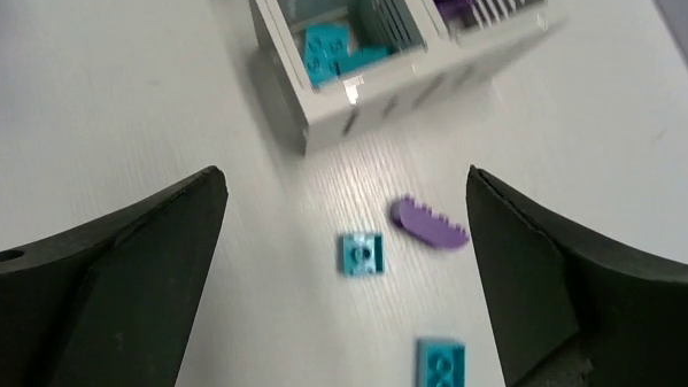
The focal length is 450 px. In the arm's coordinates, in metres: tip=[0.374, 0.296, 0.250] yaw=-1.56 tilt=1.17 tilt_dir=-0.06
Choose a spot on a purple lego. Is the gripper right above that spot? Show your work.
Purple lego: at (428, 227)
Where the gripper would land: (311, 224)
Offset right in the picture ≈ 0.089 m
Offset up in the picture ≈ -0.004 m
Picture right, in the arm's axes = (cos(yaw), sin(yaw)) = (cos(-1.56), sin(-1.56)) = (0.011, -1.000)
Picture up, in the arm's axes = (-sin(yaw), cos(yaw)) = (1.000, 0.011)
Move = offset right * picture right + offset up * picture up = 0.089 * (0.011, -1.000) + (-0.004) * (1.000, 0.011) = (-0.003, -0.089) m
New position = tip + move = (0.374, 0.296) + (-0.003, -0.089) = (0.371, 0.207) m
Length of the move = sqrt((-0.003)^2 + (-0.089)^2) = 0.089 m
Lined up (within 0.02 m)? 0.089 >= 0.02, so no
